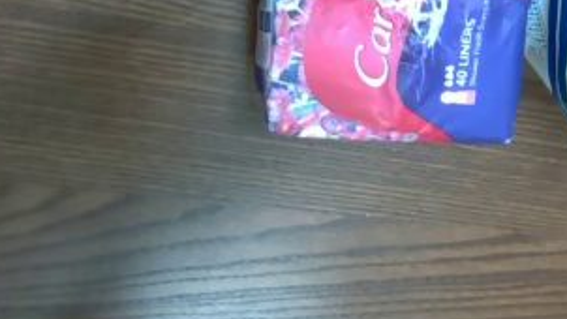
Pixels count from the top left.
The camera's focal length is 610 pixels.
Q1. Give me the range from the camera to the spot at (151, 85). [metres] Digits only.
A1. 0.315

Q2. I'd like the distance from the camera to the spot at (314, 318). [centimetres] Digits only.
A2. 35.8

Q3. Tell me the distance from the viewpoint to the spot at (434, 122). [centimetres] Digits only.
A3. 27.4

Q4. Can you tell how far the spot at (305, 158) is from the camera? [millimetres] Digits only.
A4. 332

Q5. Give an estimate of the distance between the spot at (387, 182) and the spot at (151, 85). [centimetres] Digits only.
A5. 13.8

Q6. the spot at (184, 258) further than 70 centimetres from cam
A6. No.

